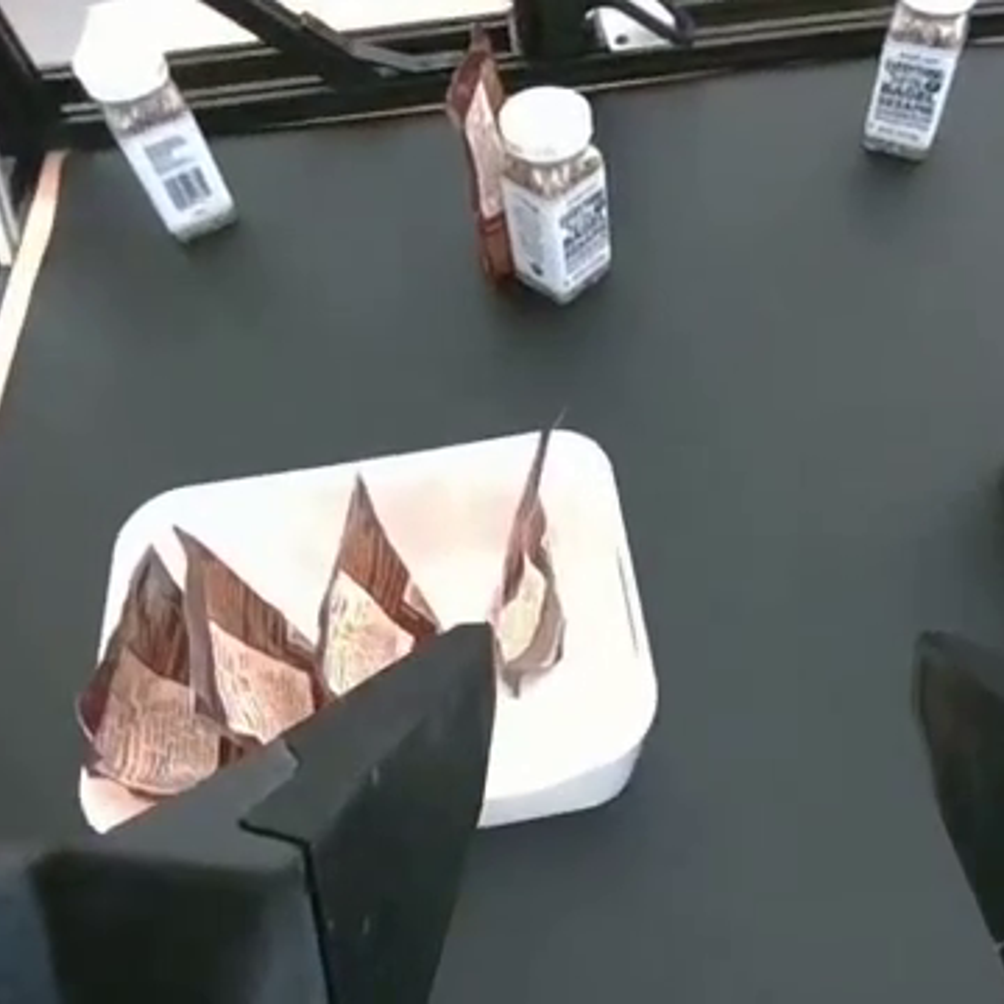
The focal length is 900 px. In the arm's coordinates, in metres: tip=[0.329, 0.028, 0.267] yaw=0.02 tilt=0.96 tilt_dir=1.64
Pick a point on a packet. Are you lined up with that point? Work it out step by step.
Packet: at (157, 743)
Where the gripper would land if lowered straight down: (707, 970)
Offset right in the picture ≈ -0.178 m
Offset up in the picture ≈ 0.055 m
Picture right, in the arm's axes = (cos(yaw), sin(yaw)) = (cos(0.02), sin(0.02)) = (1.000, 0.020)
Picture up, in the arm's axes = (-sin(yaw), cos(yaw)) = (-0.020, 1.000)
Move = offset right * picture right + offset up * picture up = -0.178 * (1.000, 0.020) + 0.055 * (-0.020, 1.000) = (-0.179, 0.051) m
Target = tip + move = (0.329, 0.028) + (-0.179, 0.051) = (0.150, 0.079) m
Distance to move = sqrt((-0.179)^2 + 0.051^2) = 0.186 m
Lined up (within 0.02 m)? 0.186 >= 0.02, so no
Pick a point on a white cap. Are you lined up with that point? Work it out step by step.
White cap: at (548, 115)
Where the gripper would land if lowered straight down: (707, 970)
Offset right in the picture ≈ -0.061 m
Offset up in the picture ≈ 0.362 m
Picture right, in the arm's axes = (cos(yaw), sin(yaw)) = (cos(0.02), sin(0.02)) = (1.000, 0.020)
Picture up, in the arm's axes = (-sin(yaw), cos(yaw)) = (-0.020, 1.000)
Move = offset right * picture right + offset up * picture up = -0.061 * (1.000, 0.020) + 0.362 * (-0.020, 1.000) = (-0.068, 0.361) m
Target = tip + move = (0.329, 0.028) + (-0.068, 0.361) = (0.261, 0.389) m
Distance to move = sqrt((-0.068)^2 + 0.361^2) = 0.367 m
Lined up (within 0.02 m)? 0.367 >= 0.02, so no
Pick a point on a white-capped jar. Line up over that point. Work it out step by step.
White-capped jar: at (553, 177)
Where the gripper would land if lowered straight down: (707, 970)
Offset right in the picture ≈ -0.060 m
Offset up in the picture ≈ 0.342 m
Picture right, in the arm's axes = (cos(yaw), sin(yaw)) = (cos(0.02), sin(0.02)) = (1.000, 0.020)
Picture up, in the arm's axes = (-sin(yaw), cos(yaw)) = (-0.020, 1.000)
Move = offset right * picture right + offset up * picture up = -0.060 * (1.000, 0.020) + 0.342 * (-0.020, 1.000) = (-0.067, 0.341) m
Target = tip + move = (0.329, 0.028) + (-0.067, 0.341) = (0.262, 0.369) m
Distance to move = sqrt((-0.067)^2 + 0.341^2) = 0.348 m
Already lined up (within 0.02 m)? 0.348 >= 0.02, so no
